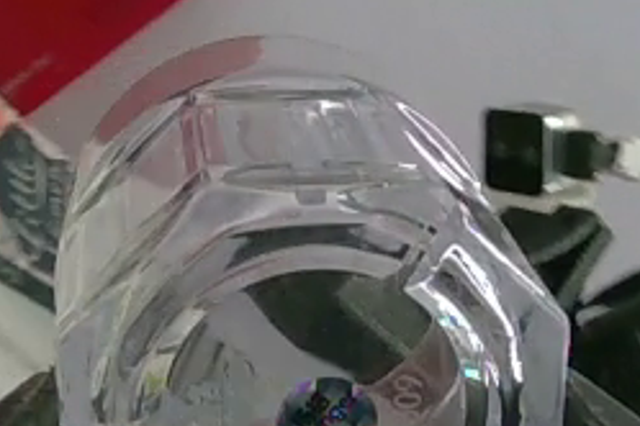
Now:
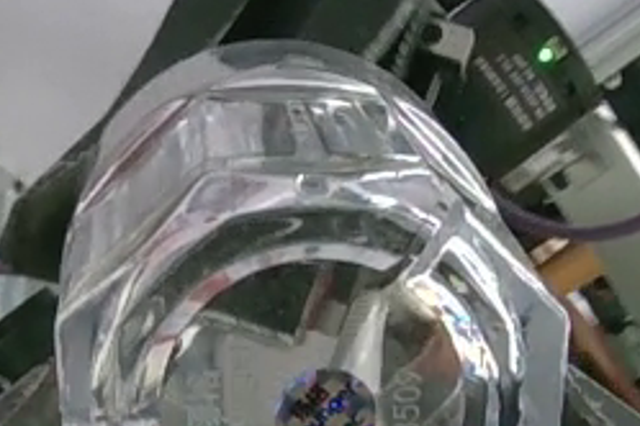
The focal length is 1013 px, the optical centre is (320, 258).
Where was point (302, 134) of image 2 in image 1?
moved
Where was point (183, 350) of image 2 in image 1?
moved
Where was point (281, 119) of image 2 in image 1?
moved
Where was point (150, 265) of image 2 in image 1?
moved
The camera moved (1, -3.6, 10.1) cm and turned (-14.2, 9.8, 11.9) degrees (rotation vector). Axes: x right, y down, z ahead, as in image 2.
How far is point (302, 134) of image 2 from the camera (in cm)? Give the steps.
Same point in image 1: it moved, so can't triangulate
Estimated depth ≈ 13.4 cm
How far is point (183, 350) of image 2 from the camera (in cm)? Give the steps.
Same point in image 1: it moved, so can't triangulate
Estimated depth ≈ 12.1 cm
